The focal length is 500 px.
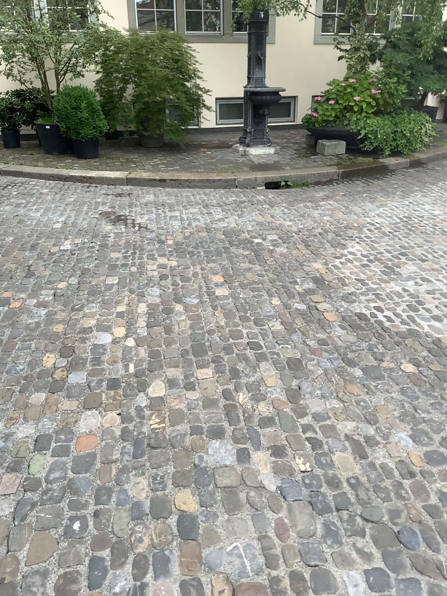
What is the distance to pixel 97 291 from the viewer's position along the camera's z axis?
11.8 ft

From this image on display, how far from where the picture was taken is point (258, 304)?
3471mm

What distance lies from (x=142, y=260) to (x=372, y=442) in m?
2.55

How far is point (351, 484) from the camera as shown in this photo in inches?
78.4

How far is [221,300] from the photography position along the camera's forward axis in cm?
353

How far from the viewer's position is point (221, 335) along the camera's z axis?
3.09 meters

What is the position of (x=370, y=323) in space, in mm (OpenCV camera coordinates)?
(956, 208, 3207)

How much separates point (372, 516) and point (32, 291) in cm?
273

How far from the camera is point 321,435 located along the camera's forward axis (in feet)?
7.39

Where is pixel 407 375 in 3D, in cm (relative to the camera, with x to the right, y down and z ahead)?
(100, 45, 268)

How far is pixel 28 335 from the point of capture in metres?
3.00

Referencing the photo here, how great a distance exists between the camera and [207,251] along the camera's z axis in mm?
4426

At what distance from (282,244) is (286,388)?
2.27 metres

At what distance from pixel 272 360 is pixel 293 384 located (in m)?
0.25

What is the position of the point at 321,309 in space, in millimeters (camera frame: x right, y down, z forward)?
(677, 125, 3398)

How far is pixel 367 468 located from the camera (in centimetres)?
207
